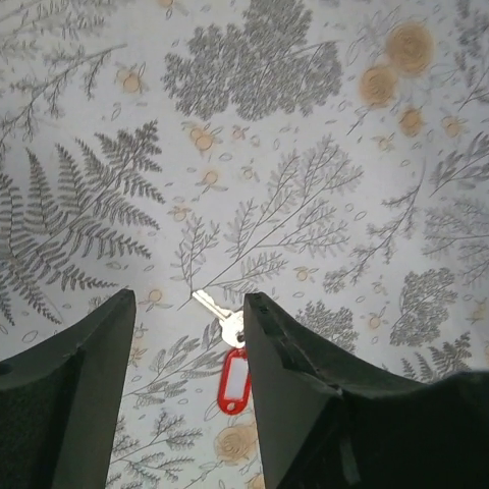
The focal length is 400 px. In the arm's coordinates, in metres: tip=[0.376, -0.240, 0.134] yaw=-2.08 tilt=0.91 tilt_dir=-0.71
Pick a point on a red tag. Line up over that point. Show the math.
Red tag: pixel (236, 379)
Spot straight below the gripper: (147, 278)
Gap right in the picture ≈ 0.063 m
Gap up in the picture ≈ -0.072 m
Picture right, in the arm's axes = (cos(yaw), sin(yaw)) = (cos(-2.08), sin(-2.08)) = (-0.487, -0.873)
Picture up, in the arm's axes = (-sin(yaw), cos(yaw)) = (0.873, -0.487)
Move = gap right · picture right + gap up · picture up = 0.063 · (-0.487, -0.873) + (-0.072) · (0.873, -0.487) = (-0.094, -0.020) m
Goal = tip + move = (0.376, -0.240) + (-0.094, -0.020) = (0.282, -0.260) m
Length of the move = √((-0.094)² + (-0.020)²) = 0.096 m
Lined up already (within 0.02 m)? 0.096 ≥ 0.02, so no
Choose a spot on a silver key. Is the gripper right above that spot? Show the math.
Silver key: pixel (231, 320)
Spot straight below the gripper: (147, 278)
Gap right in the picture ≈ 0.059 m
Gap up in the picture ≈ -0.030 m
Picture right, in the arm's axes = (cos(yaw), sin(yaw)) = (cos(-2.08), sin(-2.08)) = (-0.487, -0.873)
Picture up, in the arm's axes = (-sin(yaw), cos(yaw)) = (0.873, -0.487)
Move = gap right · picture right + gap up · picture up = 0.059 · (-0.487, -0.873) + (-0.030) · (0.873, -0.487) = (-0.055, -0.037) m
Goal = tip + move = (0.376, -0.240) + (-0.055, -0.037) = (0.321, -0.277) m
Length of the move = √((-0.055)² + (-0.037)²) = 0.066 m
Lined up (within 0.02 m)? 0.066 ≥ 0.02, so no
